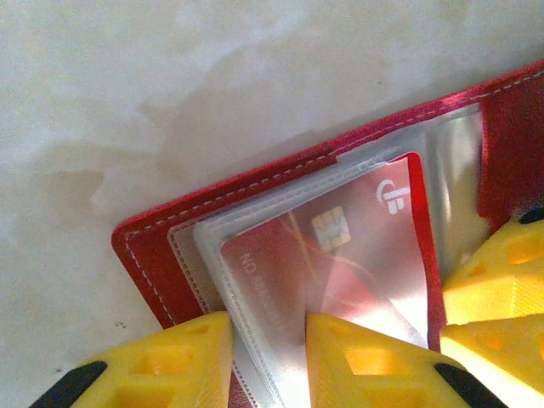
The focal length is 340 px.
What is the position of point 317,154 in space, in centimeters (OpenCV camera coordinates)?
(1.3, -1.3, 8.5)

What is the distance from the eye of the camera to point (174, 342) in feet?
0.236

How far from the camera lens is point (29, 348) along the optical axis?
86mm

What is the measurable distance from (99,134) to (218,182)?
2.8cm

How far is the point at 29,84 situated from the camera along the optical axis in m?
0.065

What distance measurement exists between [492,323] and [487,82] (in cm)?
6.6

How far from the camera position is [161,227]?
0.081m

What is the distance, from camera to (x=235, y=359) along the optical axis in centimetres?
9.5

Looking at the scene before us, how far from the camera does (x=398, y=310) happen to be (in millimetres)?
100

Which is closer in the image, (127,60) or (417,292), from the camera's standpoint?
(127,60)

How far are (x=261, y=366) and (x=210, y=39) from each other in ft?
0.278

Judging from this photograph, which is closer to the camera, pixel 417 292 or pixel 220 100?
pixel 220 100

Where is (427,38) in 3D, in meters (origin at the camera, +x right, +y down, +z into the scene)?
(0.041, -0.043, 0.084)

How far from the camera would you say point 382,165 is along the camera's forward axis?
0.267 ft

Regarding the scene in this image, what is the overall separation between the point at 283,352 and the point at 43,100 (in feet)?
0.277

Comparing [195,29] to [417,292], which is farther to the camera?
[417,292]

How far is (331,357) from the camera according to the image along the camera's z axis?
66 millimetres

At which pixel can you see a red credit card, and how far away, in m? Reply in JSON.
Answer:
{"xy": [340, 255], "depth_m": 0.087}
